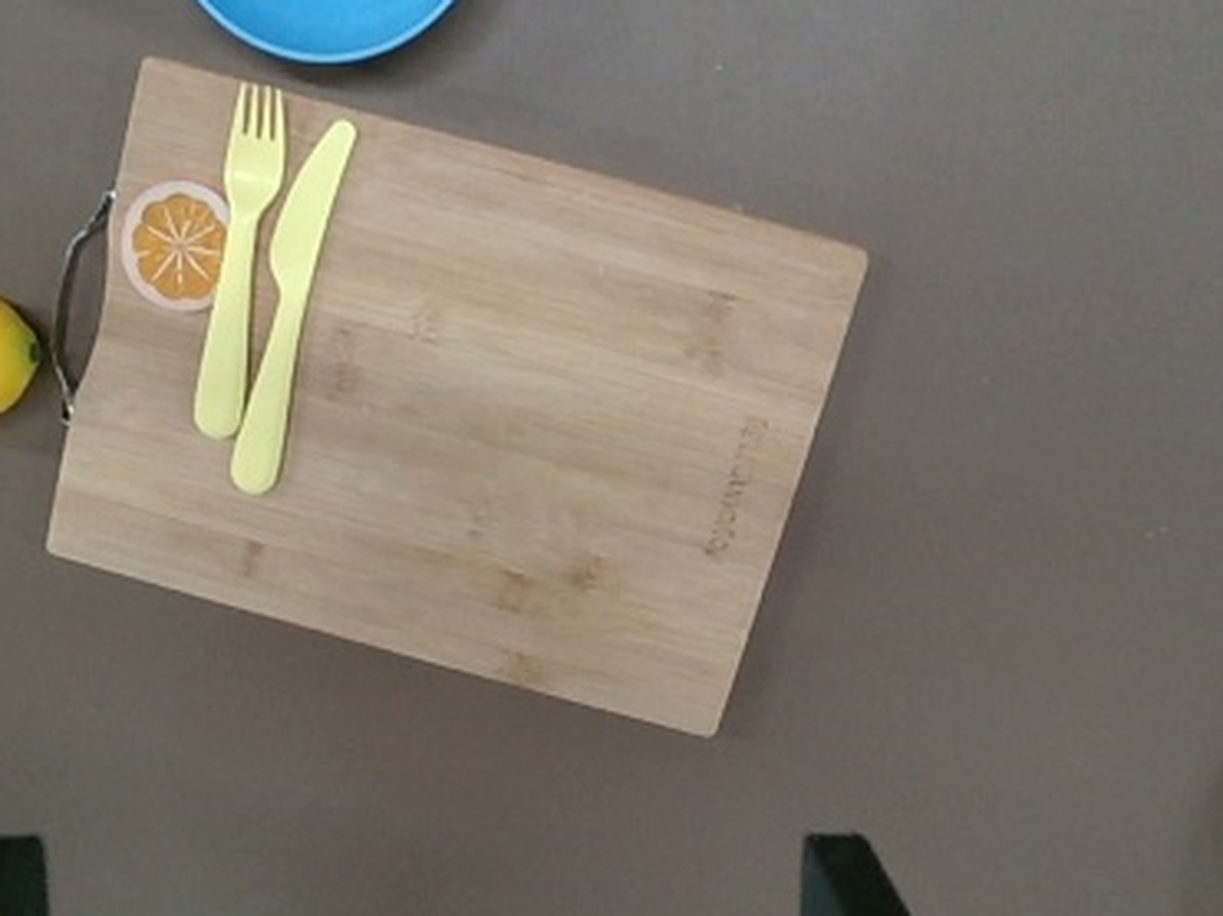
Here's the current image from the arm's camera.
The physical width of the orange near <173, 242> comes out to 5 cm.
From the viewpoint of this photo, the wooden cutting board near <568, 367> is 57 cm away.
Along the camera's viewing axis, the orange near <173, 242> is 57 cm out.
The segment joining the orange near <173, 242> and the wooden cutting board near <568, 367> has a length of 19 cm.
